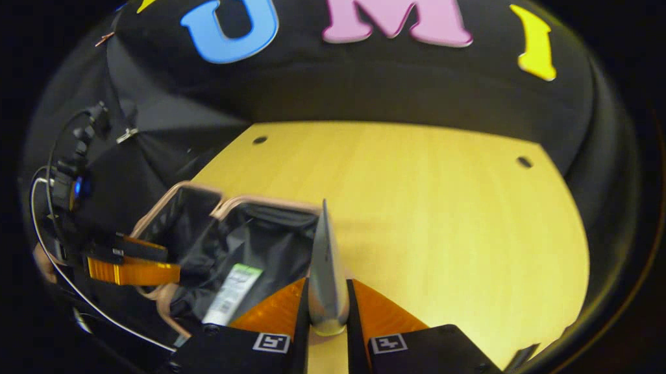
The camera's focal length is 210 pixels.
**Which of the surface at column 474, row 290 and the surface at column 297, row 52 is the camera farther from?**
The surface at column 297, row 52

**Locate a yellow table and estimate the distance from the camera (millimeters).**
column 428, row 212, 371 millimetres

